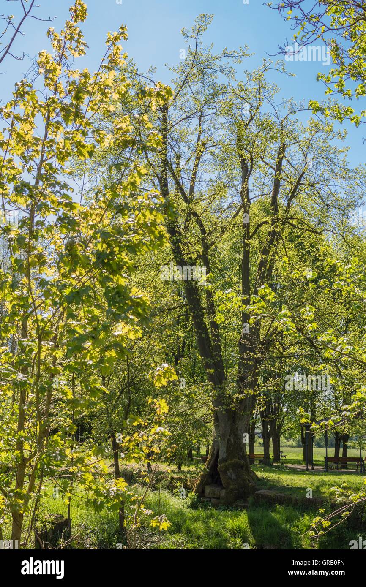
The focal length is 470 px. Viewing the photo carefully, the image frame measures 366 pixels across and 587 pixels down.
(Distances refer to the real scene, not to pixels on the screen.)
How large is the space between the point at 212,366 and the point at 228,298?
7.06 m

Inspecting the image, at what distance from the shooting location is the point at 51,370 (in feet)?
13.9

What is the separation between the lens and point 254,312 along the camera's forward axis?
6852 millimetres

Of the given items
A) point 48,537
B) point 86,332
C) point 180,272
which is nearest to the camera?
point 86,332

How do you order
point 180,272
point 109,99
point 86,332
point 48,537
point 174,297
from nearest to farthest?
point 86,332, point 109,99, point 48,537, point 174,297, point 180,272

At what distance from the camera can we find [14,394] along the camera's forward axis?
488 centimetres

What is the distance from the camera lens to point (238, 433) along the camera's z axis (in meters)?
14.0

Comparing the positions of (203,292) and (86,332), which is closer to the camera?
(86,332)

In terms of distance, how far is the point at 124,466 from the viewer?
1359cm

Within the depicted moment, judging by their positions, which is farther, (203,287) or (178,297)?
(203,287)

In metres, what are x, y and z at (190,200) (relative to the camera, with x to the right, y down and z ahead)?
(0.22, -2.78, 13.98)

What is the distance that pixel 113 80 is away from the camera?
17.7 ft

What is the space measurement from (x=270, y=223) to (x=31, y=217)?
32.7 ft

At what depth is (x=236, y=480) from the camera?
13.5 meters

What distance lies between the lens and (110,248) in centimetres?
381

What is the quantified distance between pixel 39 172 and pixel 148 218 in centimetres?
139

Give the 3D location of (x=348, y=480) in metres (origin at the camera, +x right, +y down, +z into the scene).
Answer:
(5.34, 6.06, 15.18)

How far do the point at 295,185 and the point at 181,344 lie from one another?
974cm

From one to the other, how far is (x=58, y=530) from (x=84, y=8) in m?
8.99

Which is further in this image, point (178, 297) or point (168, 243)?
point (178, 297)

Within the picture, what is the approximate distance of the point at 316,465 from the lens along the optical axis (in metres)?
28.9

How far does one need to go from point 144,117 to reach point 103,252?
6.21 ft
